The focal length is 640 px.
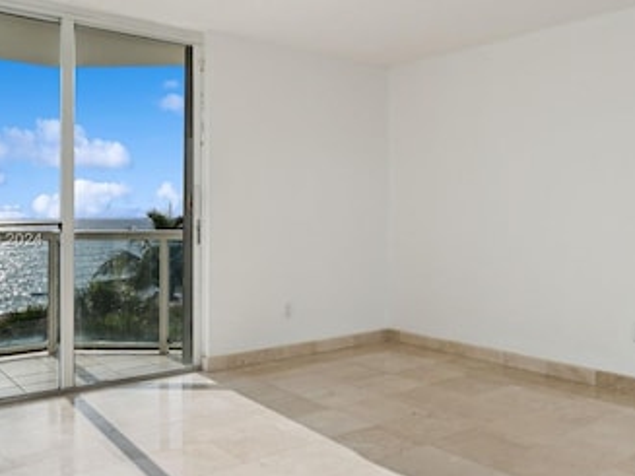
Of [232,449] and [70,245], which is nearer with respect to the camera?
[232,449]

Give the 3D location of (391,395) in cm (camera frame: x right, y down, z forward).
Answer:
(49, 102, 414)

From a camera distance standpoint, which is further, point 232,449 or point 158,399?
point 158,399

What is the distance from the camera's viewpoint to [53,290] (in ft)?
15.3

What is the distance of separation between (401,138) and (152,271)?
2407 millimetres

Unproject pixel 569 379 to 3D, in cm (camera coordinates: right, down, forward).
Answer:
(178, 100, 432)

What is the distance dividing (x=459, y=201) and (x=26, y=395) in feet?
11.1

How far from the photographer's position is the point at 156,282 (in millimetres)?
5254

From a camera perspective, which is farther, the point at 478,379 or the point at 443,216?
the point at 443,216

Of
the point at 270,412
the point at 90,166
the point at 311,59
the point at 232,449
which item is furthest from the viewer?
the point at 311,59

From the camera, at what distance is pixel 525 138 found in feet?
15.3

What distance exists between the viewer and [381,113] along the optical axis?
591cm

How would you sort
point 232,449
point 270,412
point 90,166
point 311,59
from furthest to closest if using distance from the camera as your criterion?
point 311,59
point 90,166
point 270,412
point 232,449

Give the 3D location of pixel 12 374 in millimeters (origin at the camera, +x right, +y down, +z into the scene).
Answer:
(-2054, 935, 4792)

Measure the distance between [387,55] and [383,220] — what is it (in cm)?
148

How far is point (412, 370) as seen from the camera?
15.7 ft

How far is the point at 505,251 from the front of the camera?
485 cm

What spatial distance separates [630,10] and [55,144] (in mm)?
3818

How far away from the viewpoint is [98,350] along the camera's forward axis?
4.97 meters

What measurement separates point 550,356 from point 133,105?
3490 mm

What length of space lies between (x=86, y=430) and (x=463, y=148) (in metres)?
3.36

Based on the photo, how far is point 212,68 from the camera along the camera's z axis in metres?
4.94

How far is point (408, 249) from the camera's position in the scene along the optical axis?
5.76 m
